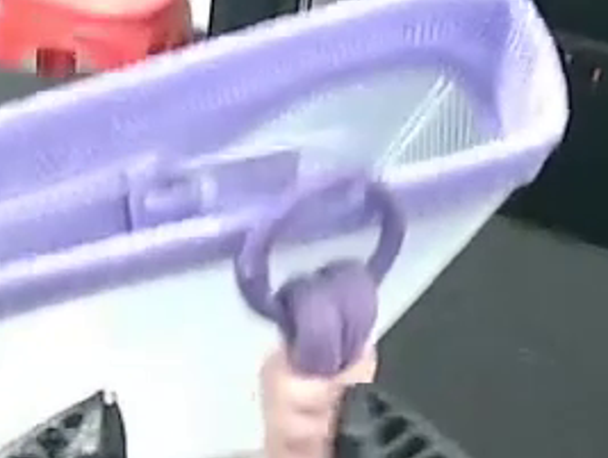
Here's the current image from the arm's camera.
Q1. Does the camera see point [602, 383] at a greater distance than point [174, 74]? Reply YES or NO.
A1. YES

Q2. Does the camera see point [99, 146] at a greater distance than point [504, 267]? Reply YES or NO.
A2. NO

Q3. How far does the camera sit from point [256, 260]? Give it in mm. Leave out the unit.
A3. 132

Q4. Where along the depth axis is point [511, 167], counting from the camera? Give it in mm. Leave out the unit.
A4. 146

Q5. Between point [256, 260] and point [511, 167], how far is it? Give it in mm. Leave out the unit.
A5. 40

Q6. In this picture, how far from the camera is point [21, 395]? Give it in mm. Leave out the unit.
A6. 146

Q7. How much distance lies between point [504, 267] and point [174, 74], point to point? Give it in mm. Leave out the unit.
A7. 289

Q8. How far would I have to move to get from point [99, 146] to point [21, 395] in a straight line? Give it in mm. Leave out the unit.
A8. 38

